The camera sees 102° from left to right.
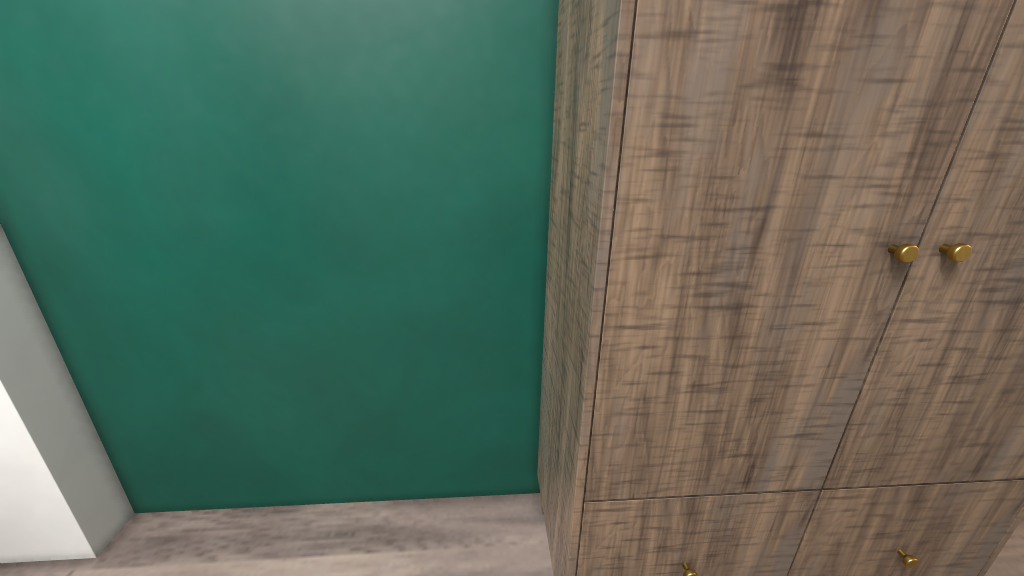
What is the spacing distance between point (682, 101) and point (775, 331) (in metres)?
0.40

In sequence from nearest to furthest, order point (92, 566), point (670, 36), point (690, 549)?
point (670, 36) → point (690, 549) → point (92, 566)

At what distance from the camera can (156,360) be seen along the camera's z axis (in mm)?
1128

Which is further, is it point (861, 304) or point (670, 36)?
point (861, 304)

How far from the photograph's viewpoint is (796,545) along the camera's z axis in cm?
89.1

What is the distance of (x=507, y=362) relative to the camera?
1208 mm

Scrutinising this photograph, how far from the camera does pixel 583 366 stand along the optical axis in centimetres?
70.3

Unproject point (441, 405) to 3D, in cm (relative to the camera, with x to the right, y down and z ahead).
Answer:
(-21.1, 35.2, 124.9)

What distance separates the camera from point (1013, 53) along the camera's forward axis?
542 mm

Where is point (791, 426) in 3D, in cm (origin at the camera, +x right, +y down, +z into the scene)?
(51.0, 25.3, 76.1)

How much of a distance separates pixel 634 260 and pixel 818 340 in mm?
361

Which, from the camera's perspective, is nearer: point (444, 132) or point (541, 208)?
point (444, 132)

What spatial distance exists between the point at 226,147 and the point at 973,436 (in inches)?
65.03

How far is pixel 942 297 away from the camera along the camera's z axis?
26.68 inches

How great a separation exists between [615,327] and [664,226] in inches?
6.71

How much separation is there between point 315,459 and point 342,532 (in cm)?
23.4

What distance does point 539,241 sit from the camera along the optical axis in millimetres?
1076

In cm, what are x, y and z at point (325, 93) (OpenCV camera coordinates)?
(-40.8, -42.6, 91.3)

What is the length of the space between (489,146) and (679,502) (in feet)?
2.81

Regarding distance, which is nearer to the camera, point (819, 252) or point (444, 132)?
point (819, 252)

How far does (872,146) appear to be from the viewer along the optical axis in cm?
57.6

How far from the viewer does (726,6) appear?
0.50 m

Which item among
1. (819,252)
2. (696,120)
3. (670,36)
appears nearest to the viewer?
(670,36)
